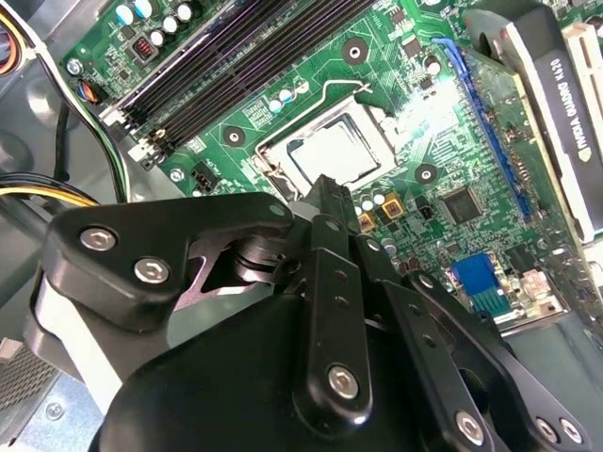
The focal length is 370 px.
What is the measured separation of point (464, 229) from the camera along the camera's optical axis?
22.2cm

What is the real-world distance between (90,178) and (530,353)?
27.8 centimetres

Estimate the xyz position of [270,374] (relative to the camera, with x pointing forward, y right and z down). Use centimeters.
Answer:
(6.8, -0.5, 2.7)

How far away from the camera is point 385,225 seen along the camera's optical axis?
0.226 m

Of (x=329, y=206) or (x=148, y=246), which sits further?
(x=329, y=206)

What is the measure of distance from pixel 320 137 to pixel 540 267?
141 mm

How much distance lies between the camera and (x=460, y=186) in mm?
206

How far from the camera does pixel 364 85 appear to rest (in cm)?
17.9

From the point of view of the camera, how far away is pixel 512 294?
0.719 ft

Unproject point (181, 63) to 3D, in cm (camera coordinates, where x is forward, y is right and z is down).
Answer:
(17.5, -5.6, -7.6)

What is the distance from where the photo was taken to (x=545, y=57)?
4.12 inches

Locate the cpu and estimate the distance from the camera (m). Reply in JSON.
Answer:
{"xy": [336, 152], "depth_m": 0.196}

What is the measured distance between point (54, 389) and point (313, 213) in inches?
4.33

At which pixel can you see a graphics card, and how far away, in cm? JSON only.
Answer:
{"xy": [556, 104], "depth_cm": 11.1}

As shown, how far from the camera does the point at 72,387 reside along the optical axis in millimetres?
134

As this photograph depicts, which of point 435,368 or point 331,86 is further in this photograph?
point 331,86

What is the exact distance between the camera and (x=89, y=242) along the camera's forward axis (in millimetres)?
73

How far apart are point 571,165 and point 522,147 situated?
0.062 ft

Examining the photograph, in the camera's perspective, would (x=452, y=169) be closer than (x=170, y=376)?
No
